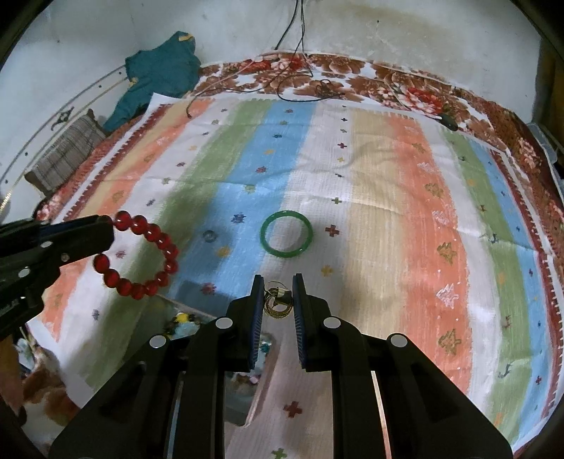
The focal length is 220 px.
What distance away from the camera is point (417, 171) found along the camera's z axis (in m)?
0.36

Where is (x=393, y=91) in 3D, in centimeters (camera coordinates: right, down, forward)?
(38.7, -48.2, 56.5)

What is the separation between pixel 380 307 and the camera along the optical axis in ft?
0.77

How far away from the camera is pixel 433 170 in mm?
365

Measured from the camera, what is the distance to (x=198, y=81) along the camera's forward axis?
723 millimetres

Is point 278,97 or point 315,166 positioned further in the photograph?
point 278,97

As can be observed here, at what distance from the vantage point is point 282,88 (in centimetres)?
62.1

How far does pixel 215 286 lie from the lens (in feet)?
0.88

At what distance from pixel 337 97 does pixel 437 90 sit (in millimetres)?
450

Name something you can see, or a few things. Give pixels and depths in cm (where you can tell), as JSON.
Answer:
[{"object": "striped cloth", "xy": [388, 211], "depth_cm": 31.0}, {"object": "green bangle", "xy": [287, 239]}, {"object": "red bead bracelet", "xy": [140, 258]}]

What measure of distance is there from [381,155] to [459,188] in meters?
0.19

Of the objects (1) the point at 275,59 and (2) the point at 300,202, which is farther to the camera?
(1) the point at 275,59

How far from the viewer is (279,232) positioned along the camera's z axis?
0.31 m

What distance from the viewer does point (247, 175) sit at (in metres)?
0.38

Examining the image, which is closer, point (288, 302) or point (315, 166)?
point (288, 302)

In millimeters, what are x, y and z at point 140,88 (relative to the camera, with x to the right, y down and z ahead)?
(-585, -587, 609)

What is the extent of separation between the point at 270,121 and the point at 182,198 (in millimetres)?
291

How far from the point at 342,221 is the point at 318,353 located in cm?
25.6
